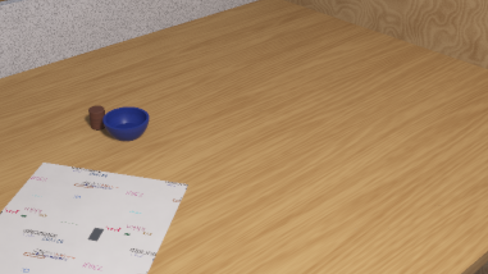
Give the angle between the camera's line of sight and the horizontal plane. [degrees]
roughly 32°
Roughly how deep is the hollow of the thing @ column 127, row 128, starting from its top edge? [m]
roughly 0.022 meters
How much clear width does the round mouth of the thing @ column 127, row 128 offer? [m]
roughly 0.061 meters
